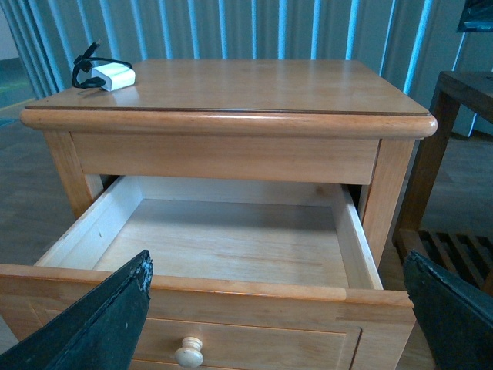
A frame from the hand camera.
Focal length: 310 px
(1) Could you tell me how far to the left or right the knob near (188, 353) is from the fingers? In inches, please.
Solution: From here, 2.3 inches to the left.
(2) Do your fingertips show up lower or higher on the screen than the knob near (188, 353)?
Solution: In the picture, the fingertips appear higher than the knob near (188, 353).
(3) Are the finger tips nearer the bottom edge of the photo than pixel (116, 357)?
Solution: No.
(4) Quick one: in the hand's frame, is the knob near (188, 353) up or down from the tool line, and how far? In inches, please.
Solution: Move the gripper 7.2 inches down.
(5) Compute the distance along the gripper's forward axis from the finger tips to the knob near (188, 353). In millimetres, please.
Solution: 80 millimetres in the pointing direction.
